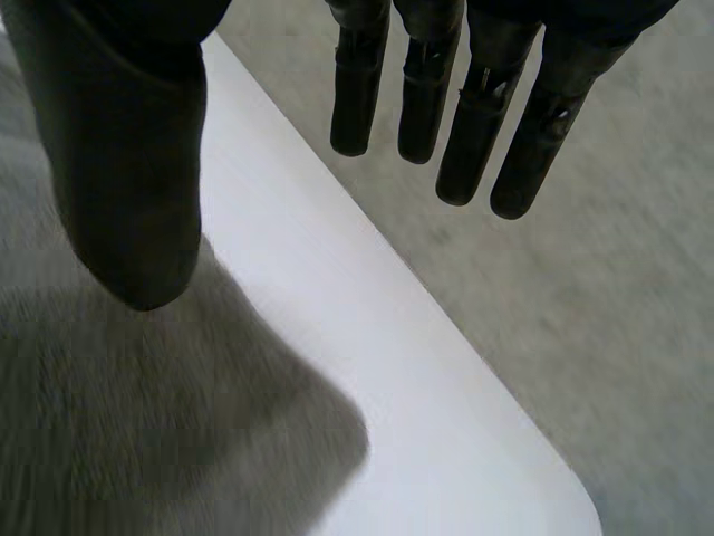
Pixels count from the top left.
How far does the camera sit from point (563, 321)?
63.1 cm.
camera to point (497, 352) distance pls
67.2 cm.
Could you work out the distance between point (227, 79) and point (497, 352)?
57.9 cm.
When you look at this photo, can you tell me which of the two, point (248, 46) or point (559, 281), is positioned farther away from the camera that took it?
Point (248, 46).
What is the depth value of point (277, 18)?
74.2 cm.
